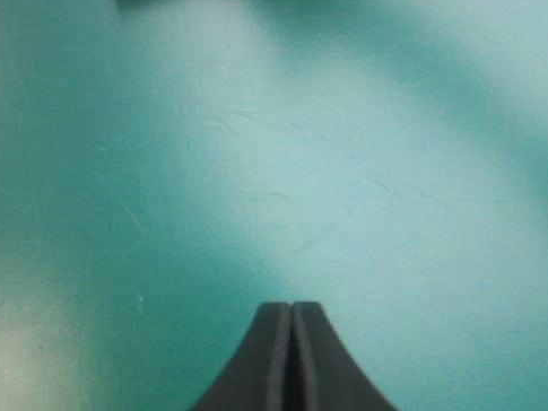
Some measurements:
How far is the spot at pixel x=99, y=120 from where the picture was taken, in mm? 321 millimeters.
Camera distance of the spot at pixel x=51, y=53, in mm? 324 millimeters.
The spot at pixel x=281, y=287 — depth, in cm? 31.4 centimeters.
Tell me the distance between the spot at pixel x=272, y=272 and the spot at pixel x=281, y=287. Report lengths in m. 0.010 meters.
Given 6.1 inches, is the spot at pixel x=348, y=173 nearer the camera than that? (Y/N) N.
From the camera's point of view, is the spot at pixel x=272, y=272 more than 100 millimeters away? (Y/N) Y.
